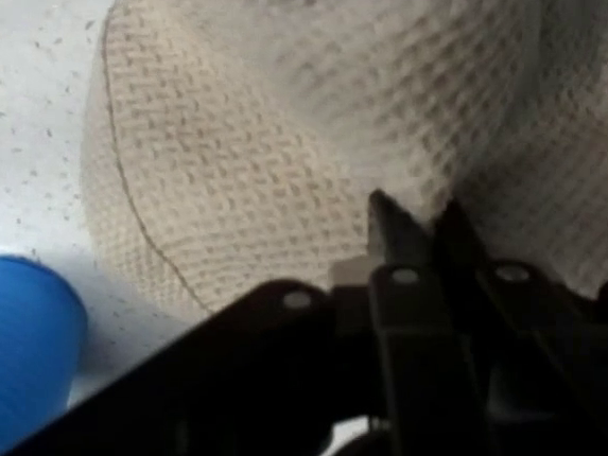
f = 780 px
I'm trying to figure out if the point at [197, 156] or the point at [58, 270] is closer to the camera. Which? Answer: The point at [197, 156]
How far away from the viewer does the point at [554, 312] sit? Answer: 12.1 centimetres
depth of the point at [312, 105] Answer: 16.3 centimetres
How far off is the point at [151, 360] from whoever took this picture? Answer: 10.9 centimetres
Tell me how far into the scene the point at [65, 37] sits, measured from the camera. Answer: 24.5 centimetres
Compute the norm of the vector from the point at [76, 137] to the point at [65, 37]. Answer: 3.6 centimetres
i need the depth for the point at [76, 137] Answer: 26.4 centimetres
